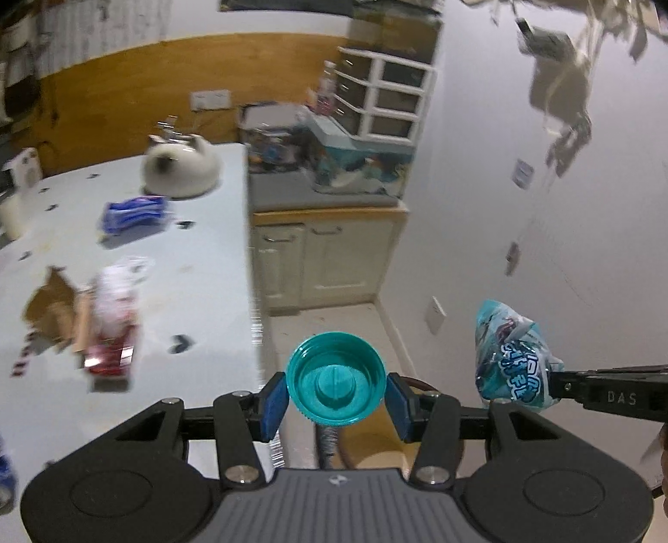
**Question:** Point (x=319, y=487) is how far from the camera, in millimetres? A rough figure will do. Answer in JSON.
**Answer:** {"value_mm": 53}

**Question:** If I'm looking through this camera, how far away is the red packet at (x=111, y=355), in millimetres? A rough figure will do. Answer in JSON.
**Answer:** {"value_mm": 286}

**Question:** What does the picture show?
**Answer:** A black gripper holds a round teal plastic object beside a white table with packets and a cat-shaped pot, while another gripper on the right holds a blue packet.

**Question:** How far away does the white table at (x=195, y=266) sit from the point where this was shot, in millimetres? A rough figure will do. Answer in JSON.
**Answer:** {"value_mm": 443}

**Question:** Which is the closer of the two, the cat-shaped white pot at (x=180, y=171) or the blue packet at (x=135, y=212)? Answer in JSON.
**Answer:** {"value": "blue packet"}

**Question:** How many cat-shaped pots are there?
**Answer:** Just one.

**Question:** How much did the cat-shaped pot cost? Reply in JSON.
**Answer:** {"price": null, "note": "can't tell from the photo"}

